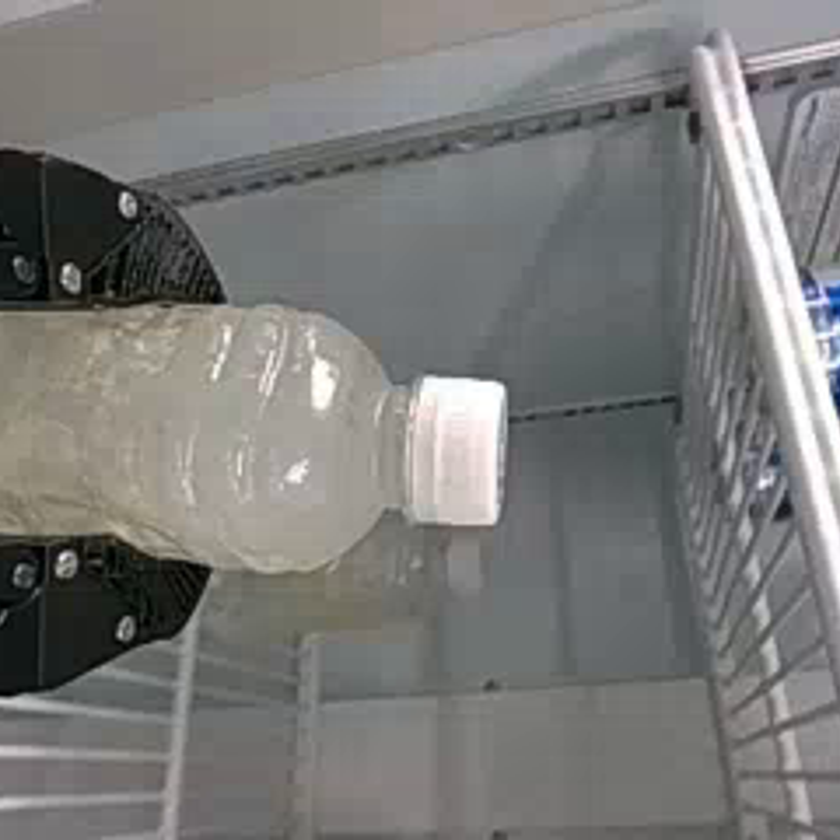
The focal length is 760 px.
need width of the smooth white cap at [460, 407]
Answer in cm. -> 1.9cm
Please estimate the real-world length of the smooth white cap at [460, 407], taking its longest visible dimension. Answer in cm. -> 2.9cm
What's the z-distance of the smooth white cap at [460, 407] from the camera? Answer in cm. -> 15.0cm
